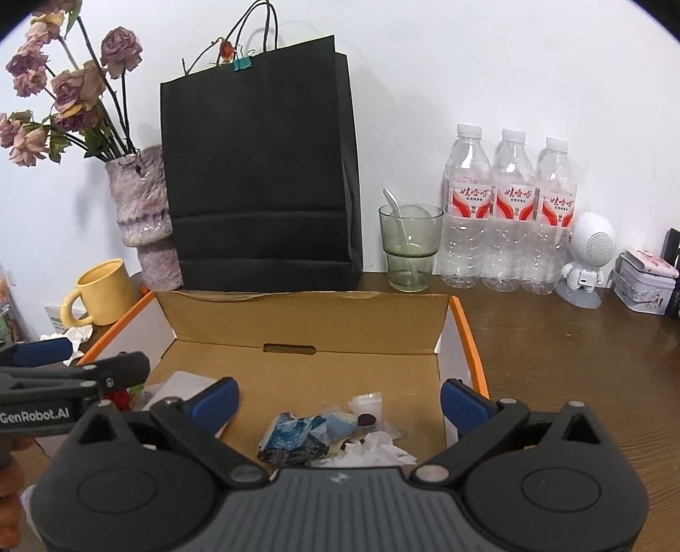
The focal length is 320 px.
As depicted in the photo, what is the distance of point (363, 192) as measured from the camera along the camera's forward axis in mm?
442

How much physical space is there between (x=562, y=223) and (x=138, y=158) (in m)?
0.601

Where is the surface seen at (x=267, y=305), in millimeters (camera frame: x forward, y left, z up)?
(311, 74, 1)

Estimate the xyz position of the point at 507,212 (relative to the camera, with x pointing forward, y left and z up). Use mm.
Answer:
(356, -215, 121)

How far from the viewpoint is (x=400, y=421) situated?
0.819ft

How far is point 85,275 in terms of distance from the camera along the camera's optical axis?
409mm

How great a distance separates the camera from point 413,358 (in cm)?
31.4

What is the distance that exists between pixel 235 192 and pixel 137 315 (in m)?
0.188

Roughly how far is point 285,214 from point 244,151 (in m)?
0.094

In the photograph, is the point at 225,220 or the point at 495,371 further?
the point at 225,220

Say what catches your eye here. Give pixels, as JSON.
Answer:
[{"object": "sweet", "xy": [366, 414]}]

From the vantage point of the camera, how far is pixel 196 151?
34.0cm

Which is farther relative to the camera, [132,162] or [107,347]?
[132,162]

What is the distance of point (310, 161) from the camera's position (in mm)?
319

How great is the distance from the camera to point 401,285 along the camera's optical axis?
1.414ft

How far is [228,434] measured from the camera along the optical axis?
244 mm

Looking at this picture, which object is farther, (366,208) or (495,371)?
(366,208)

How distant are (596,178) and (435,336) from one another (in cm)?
37.3
